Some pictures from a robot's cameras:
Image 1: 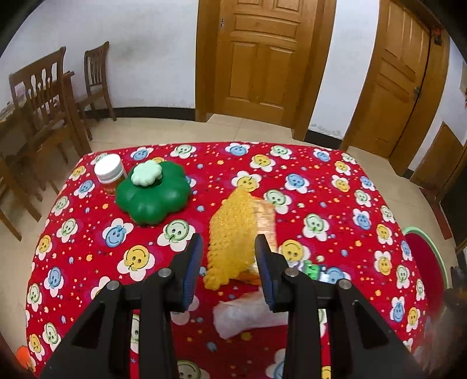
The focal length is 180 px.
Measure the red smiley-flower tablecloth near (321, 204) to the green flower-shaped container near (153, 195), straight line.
0.210 metres

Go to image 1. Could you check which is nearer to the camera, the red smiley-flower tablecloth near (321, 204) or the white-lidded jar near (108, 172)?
the white-lidded jar

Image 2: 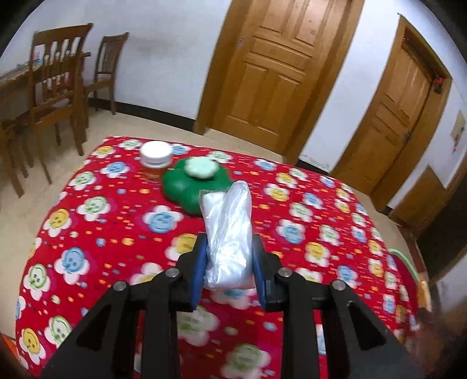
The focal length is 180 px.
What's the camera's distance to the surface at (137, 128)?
1.401 metres

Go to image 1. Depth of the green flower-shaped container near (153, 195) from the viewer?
0.184 metres

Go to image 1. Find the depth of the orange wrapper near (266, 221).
0.174 metres

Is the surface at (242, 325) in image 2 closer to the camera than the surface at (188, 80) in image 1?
yep

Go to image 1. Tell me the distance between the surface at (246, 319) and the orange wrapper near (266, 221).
0.096 metres

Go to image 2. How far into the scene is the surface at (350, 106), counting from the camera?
1.106 metres

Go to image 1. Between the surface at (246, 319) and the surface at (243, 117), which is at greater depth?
the surface at (243, 117)

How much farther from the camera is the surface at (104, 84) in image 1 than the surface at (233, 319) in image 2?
1.082 metres

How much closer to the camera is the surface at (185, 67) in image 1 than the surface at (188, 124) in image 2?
0.386 metres

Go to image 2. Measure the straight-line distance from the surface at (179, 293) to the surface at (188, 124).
1.672 metres

